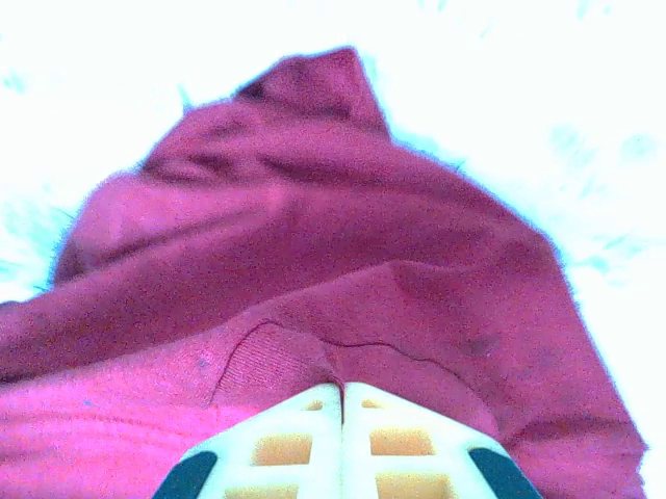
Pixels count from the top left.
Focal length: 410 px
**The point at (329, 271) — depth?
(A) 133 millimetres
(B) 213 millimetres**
B

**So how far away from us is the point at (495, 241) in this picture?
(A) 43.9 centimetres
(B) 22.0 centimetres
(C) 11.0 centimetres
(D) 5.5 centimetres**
B

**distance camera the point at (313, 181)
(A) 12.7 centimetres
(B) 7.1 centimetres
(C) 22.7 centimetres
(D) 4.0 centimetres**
C

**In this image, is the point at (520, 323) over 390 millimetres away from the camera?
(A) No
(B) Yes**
A

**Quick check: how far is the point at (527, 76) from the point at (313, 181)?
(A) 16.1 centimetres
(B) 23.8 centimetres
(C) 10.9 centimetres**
A

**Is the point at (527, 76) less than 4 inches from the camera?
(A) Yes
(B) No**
B

